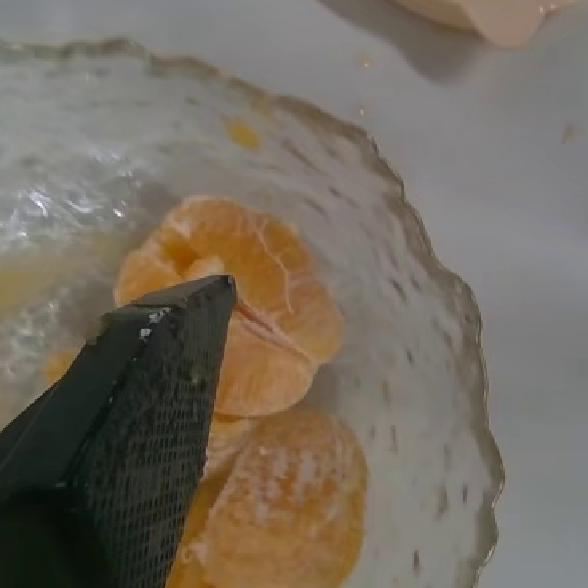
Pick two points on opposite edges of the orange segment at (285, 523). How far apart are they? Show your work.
Physical size: about 4.0 cm
Edges: (223, 490), (355, 561)
Apparent size = sqrt((355 - 223)^2 + (561 - 490)^2) = 150 px
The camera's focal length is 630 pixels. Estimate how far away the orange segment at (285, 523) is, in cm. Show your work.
Distance = focal length * physical size / apparent size = 630 * 4.0 / 150 = 16.8 cm
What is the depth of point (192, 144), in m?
0.19
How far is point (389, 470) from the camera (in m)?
0.19
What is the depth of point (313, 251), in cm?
19.1
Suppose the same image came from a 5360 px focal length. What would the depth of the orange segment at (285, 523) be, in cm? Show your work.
Distance = focal length * physical size / apparent size = 5360 * 4.0 / 150 = 142.9 cm
